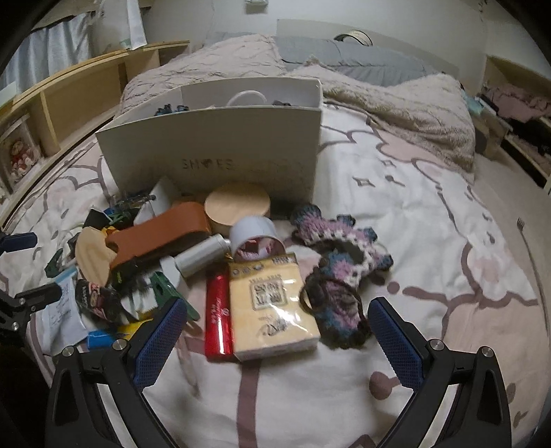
> The yellow tissue pack near 272,307 vs the crocheted scrunchie near 339,261: is the first one farther from the camera? Yes or no?
no
> If I drew a straight line from the white cardboard box near 214,150 to the crocheted scrunchie near 339,261, how long would it be? In cm, please.
approx. 16.5cm
> How far from the spot at pixel 127,321 is the spot at pixel 334,183? In cm, please.
approx. 28.4cm
> From the camera, how far is the white cardboard box near 214,150? In cm, please.
approx. 21.2cm
> camera to the brown leather case near 158,234 longer than camera to the spot at pixel 127,321? Yes or no?
yes
> What's the camera's distance to the spot at pixel 215,183? In cm, please.
approx. 24.3cm
